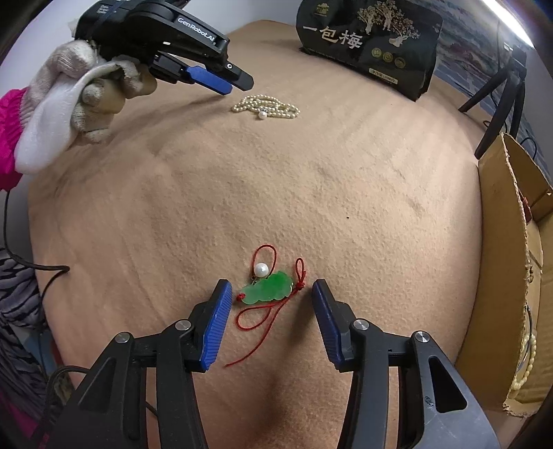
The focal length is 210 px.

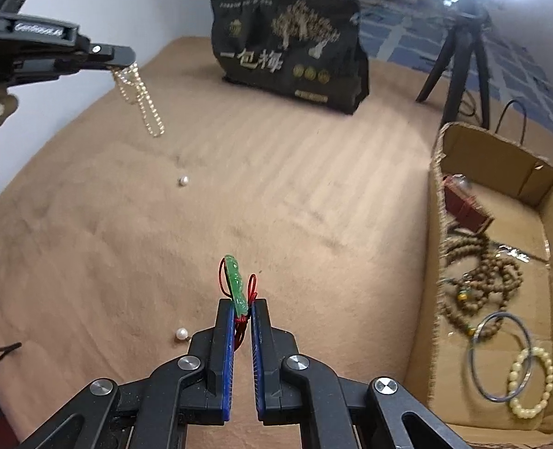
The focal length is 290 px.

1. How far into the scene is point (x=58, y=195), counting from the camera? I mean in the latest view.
30.9 centimetres
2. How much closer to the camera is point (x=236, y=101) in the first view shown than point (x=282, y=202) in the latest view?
5.3 centimetres
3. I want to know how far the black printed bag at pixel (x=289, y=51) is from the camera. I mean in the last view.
33.0 centimetres
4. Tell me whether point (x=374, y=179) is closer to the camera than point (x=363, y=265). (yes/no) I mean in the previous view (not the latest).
no
